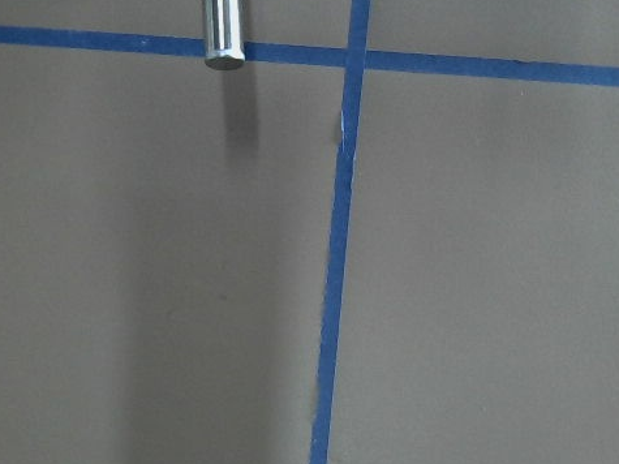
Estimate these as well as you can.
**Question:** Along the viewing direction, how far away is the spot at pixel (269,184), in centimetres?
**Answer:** 34.0 centimetres from the camera.

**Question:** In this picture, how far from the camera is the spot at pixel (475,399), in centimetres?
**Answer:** 33.6 centimetres from the camera.

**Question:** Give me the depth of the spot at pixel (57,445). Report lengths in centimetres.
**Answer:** It's about 36.0 centimetres away.

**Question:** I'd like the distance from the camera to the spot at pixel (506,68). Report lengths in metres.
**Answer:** 0.324 metres.

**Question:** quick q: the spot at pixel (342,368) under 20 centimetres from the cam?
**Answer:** no

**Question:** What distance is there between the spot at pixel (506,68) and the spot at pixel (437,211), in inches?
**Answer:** About 3.4 inches apart.

